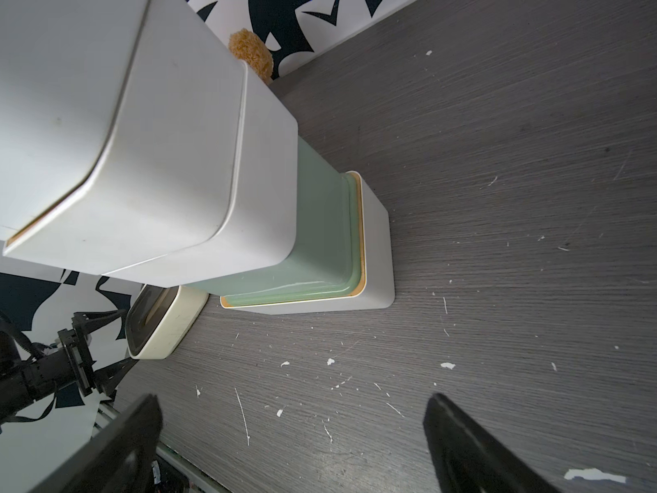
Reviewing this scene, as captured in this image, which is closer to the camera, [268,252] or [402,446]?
[268,252]

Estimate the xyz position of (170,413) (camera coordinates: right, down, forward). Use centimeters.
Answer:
(-32.0, 31.3, 51.8)

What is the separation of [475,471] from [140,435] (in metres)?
0.093

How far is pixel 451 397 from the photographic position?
0.292 m

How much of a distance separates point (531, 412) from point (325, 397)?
0.697 feet

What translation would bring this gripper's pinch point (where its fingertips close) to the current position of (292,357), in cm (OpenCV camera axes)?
(-4.5, 10.2, 30.9)

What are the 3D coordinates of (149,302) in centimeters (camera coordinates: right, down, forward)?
(-36.3, 10.7, 51.7)

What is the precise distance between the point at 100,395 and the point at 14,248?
28.29 inches

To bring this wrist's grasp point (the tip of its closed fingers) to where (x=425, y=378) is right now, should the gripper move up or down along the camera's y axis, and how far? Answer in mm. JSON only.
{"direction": "down", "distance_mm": 81}

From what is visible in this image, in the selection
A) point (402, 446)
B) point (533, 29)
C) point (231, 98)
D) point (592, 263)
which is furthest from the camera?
point (533, 29)

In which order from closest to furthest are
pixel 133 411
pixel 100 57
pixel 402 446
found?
pixel 133 411, pixel 100 57, pixel 402 446

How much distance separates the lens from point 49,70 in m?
0.083

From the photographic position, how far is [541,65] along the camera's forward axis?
1.087 ft

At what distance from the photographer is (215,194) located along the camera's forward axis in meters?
0.137

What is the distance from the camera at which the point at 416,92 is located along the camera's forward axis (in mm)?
407

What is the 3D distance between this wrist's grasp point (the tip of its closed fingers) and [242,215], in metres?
0.097

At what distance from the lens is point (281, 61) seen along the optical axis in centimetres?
59.1

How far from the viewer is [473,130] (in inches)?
13.81

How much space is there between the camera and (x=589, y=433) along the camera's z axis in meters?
0.241

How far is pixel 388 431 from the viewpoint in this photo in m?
0.313

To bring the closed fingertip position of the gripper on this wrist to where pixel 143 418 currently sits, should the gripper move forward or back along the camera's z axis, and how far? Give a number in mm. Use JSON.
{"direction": "back", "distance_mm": 17}

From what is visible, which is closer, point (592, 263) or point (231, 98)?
point (231, 98)

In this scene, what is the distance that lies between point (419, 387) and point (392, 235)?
166mm

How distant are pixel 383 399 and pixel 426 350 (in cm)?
7.2

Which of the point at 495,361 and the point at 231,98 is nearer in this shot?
the point at 231,98

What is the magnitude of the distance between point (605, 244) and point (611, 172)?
6.1cm

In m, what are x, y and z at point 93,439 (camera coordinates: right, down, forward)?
(-0.062, 0.047, 0.065)
